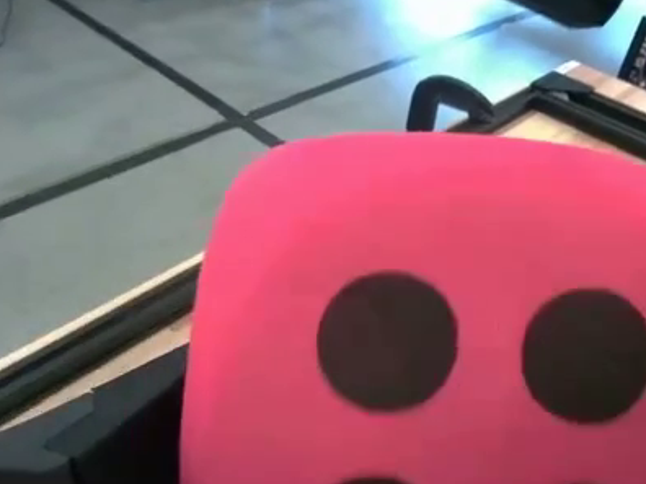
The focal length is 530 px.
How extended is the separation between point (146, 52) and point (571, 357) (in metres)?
2.978

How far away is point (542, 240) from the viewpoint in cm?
6.7

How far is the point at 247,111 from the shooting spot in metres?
2.347

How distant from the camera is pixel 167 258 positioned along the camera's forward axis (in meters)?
1.645

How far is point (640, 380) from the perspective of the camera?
0.210ft

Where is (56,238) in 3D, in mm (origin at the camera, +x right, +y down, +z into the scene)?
(-792, -8, 1709)

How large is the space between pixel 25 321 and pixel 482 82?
224.9 centimetres

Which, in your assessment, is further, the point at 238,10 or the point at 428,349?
the point at 238,10

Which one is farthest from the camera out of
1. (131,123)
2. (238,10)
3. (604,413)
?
(238,10)

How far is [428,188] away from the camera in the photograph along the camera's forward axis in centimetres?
6.9

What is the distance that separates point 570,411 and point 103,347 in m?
0.337

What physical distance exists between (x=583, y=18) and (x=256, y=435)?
4.92 inches

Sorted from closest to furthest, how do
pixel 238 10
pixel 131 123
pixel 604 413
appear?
pixel 604 413
pixel 131 123
pixel 238 10

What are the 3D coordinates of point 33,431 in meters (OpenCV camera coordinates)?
(-0.034, 0.023, 0.068)

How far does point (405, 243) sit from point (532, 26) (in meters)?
3.830

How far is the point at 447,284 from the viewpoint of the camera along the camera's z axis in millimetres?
67

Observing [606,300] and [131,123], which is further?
[131,123]

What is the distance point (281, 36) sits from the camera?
300.4 centimetres

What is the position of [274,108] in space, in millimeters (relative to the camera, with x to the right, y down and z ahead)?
(-202, -587, 2388)

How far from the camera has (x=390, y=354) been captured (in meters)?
0.067

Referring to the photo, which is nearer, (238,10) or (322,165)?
(322,165)

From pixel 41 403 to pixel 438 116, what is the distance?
48.1 centimetres

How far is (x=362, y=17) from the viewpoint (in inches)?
129.72
